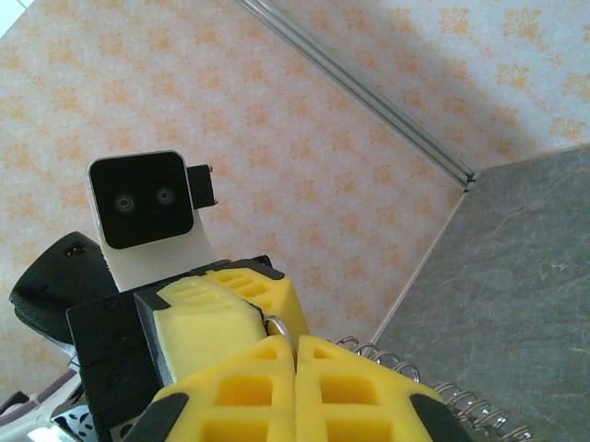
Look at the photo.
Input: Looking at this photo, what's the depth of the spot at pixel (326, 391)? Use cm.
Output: 7.1 centimeters
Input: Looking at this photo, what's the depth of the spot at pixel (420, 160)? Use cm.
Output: 84.8 centimeters
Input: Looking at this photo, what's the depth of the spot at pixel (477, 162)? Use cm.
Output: 80.3 centimeters
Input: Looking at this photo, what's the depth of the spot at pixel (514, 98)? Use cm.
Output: 58.1 centimeters
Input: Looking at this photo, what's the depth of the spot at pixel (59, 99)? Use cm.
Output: 69.7 centimeters
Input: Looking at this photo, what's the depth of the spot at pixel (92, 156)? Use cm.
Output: 70.8 centimeters
